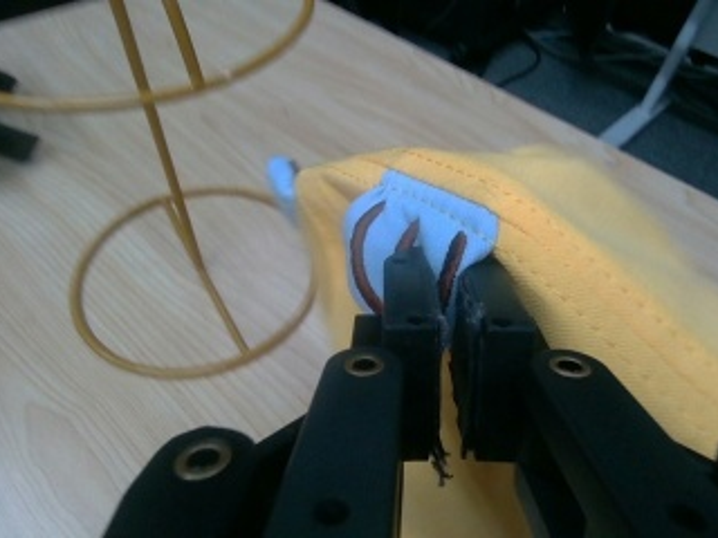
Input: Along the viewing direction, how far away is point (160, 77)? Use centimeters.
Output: 48.3cm
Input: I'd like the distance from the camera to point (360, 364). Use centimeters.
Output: 7.5cm
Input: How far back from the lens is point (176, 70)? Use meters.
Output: 0.491m
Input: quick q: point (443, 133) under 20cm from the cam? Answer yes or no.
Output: No
